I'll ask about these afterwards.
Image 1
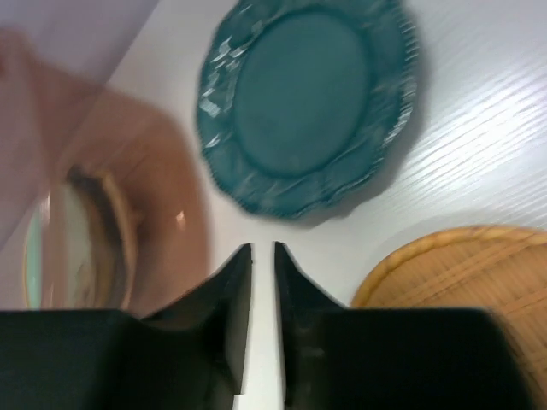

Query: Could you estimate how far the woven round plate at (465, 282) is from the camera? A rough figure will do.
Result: roughly 20 cm
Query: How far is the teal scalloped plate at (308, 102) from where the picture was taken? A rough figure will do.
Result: roughly 28 cm
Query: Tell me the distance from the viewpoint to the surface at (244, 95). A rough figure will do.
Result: roughly 32 cm
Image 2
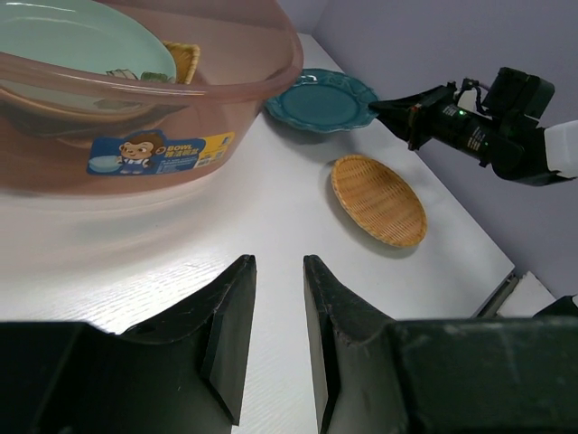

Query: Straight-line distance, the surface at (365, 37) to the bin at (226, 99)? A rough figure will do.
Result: roughly 64 cm
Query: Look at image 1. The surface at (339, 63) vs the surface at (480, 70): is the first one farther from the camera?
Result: yes
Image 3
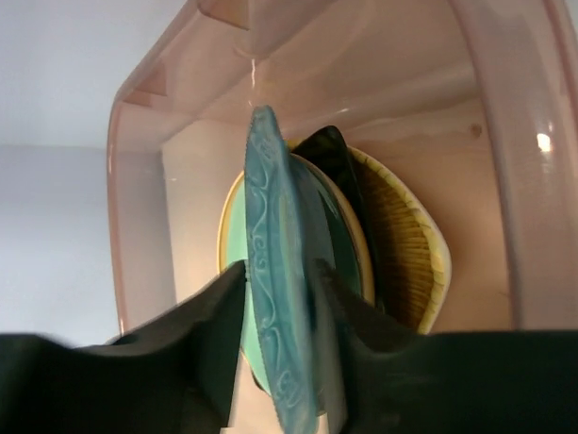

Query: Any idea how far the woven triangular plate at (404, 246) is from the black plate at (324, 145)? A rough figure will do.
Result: roughly 9 cm
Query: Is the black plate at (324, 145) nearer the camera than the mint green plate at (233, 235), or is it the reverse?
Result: the black plate
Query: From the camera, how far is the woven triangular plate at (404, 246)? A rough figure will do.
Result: roughly 21 cm
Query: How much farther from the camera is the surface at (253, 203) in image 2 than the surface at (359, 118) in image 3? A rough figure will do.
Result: 15 cm
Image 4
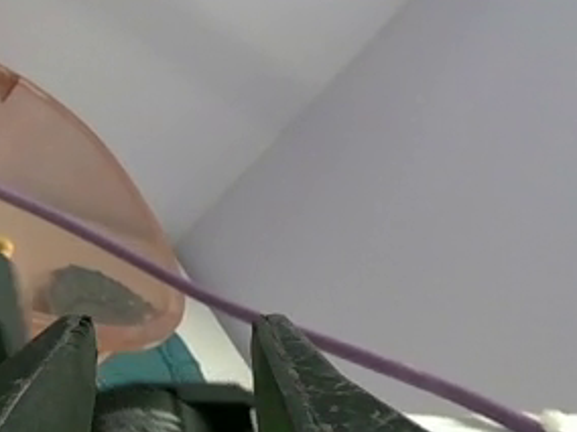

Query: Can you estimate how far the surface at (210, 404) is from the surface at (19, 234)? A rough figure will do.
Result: roughly 46 cm
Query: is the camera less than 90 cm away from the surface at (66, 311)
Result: yes
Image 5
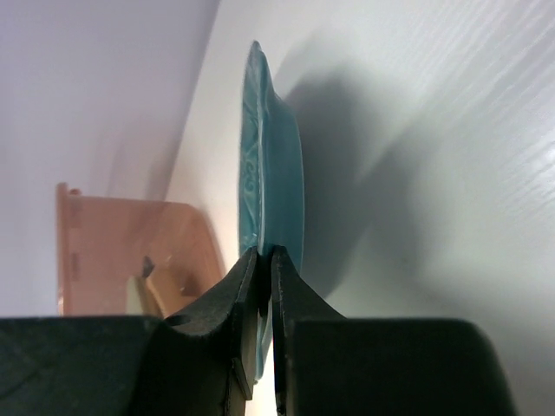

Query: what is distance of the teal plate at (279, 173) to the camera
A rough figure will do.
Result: roughly 16 cm
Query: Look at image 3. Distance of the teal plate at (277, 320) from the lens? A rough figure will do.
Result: roughly 14 cm
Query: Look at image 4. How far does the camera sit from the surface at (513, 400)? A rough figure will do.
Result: roughly 86 cm
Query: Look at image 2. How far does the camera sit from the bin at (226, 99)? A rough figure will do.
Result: roughly 29 cm
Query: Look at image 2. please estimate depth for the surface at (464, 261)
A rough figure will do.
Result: roughly 60 cm
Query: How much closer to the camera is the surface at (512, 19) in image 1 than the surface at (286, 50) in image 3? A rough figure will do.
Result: 14 cm
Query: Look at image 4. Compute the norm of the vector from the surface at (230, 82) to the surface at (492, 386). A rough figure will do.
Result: roughly 46 cm
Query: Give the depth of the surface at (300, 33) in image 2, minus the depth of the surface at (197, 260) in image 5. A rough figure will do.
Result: 43 cm
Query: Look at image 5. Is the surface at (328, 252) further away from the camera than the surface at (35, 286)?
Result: no
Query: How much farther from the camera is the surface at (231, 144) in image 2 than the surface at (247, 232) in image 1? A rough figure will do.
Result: 8 cm
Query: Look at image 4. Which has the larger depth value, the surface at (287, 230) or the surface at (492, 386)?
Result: the surface at (287, 230)
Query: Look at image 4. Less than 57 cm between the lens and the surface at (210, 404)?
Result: yes
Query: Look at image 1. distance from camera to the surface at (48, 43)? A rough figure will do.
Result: roughly 40 cm
